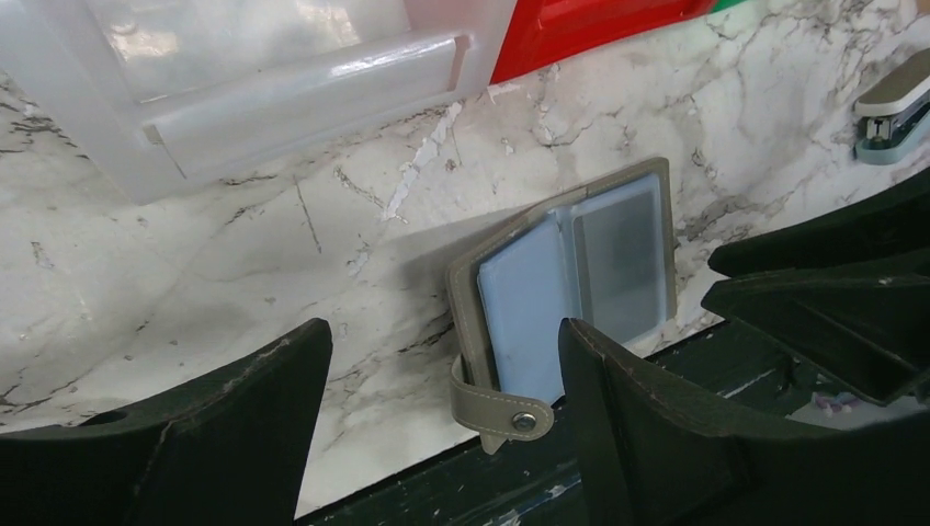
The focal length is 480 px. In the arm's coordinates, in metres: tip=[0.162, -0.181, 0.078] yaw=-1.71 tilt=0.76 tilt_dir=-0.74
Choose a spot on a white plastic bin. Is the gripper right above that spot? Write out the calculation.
White plastic bin: at (220, 54)
Going straight down, the gripper lands at: (377, 276)
Error right in the picture ≈ -0.051 m
Error up in the picture ≈ 0.085 m
Picture right, in the arm's axes = (cos(yaw), sin(yaw)) = (cos(-1.71), sin(-1.71)) = (-0.139, -0.990)
Picture up, in the arm's axes = (-sin(yaw), cos(yaw)) = (0.990, -0.139)
Move = error right * picture right + error up * picture up = -0.051 * (-0.139, -0.990) + 0.085 * (0.990, -0.139) = (0.091, 0.039) m
New position = tip + move = (0.162, -0.181) + (0.091, 0.039) = (0.253, -0.142) m
Length of the move = sqrt(0.091^2 + 0.039^2) = 0.099 m
Lined up (within 0.02 m)? 0.099 >= 0.02, so no
